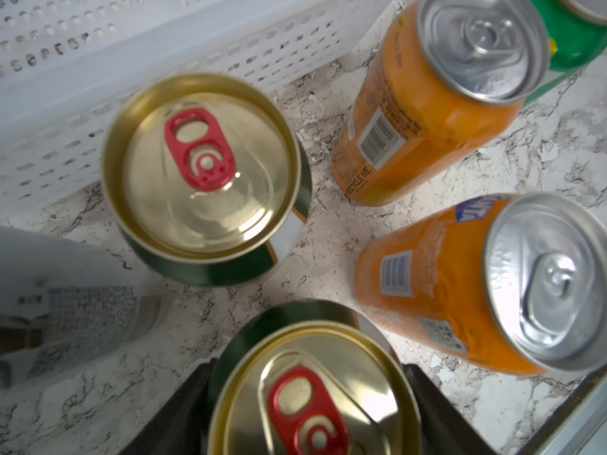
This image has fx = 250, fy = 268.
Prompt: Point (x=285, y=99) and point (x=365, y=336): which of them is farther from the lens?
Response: Point (x=285, y=99).

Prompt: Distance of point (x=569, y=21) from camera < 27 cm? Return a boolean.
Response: True

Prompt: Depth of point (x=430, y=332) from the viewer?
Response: 10.4 cm.

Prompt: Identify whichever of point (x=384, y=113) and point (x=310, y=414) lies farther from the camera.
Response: Point (x=384, y=113).

